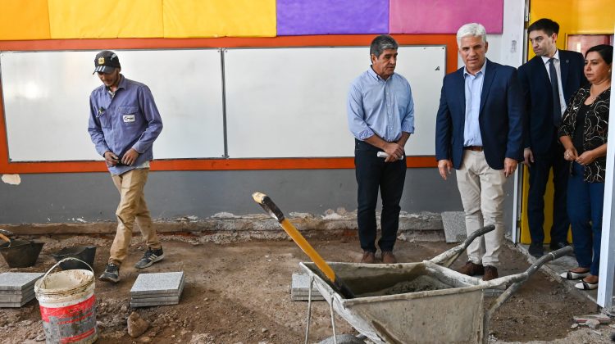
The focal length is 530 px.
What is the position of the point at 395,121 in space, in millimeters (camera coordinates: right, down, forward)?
(781, -447, 4730)

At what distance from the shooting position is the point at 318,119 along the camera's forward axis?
5785 millimetres

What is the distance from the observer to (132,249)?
5.57 m

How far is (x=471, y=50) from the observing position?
13.2 feet

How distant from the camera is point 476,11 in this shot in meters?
5.54

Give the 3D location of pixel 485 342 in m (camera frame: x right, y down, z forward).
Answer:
(0.89, 0.86, 2.67)

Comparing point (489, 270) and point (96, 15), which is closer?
point (489, 270)

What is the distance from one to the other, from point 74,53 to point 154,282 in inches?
115

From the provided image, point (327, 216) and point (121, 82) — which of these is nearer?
point (121, 82)

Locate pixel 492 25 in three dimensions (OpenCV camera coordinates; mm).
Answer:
(1922, -1521, 5547)

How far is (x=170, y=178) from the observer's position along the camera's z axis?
5.90m

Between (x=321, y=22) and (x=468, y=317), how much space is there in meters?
3.82

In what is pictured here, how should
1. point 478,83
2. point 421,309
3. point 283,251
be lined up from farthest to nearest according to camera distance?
point 283,251
point 478,83
point 421,309

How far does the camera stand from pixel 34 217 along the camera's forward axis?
596cm

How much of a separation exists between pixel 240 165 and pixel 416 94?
2.04 m

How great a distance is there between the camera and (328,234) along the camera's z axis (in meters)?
5.94

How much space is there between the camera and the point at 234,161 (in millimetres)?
5855

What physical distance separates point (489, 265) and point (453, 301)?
185 centimetres

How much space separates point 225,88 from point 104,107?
1429 mm

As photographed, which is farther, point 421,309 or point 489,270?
point 489,270

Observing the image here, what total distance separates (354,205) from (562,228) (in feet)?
6.84

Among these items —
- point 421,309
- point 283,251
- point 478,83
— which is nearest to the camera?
point 421,309

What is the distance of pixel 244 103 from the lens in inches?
228
